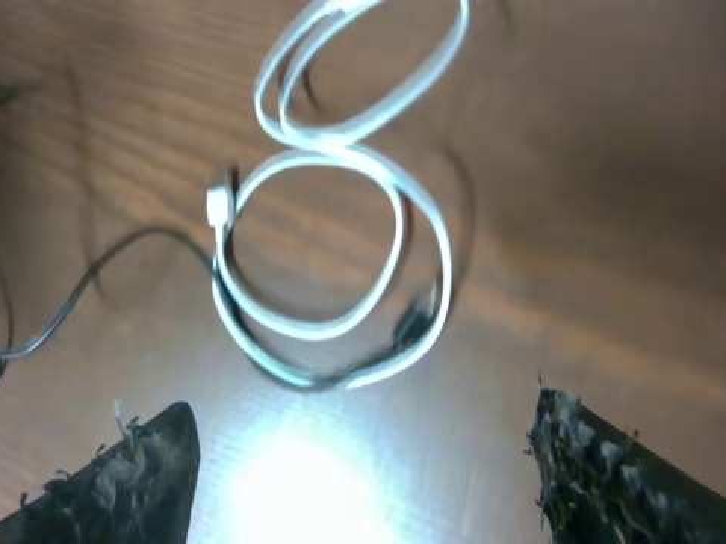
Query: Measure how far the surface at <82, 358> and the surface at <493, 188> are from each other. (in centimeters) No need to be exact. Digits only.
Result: 23
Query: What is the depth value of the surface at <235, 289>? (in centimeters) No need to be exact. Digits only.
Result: 24
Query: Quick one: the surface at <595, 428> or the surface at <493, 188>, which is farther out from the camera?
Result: surface at <493, 188>
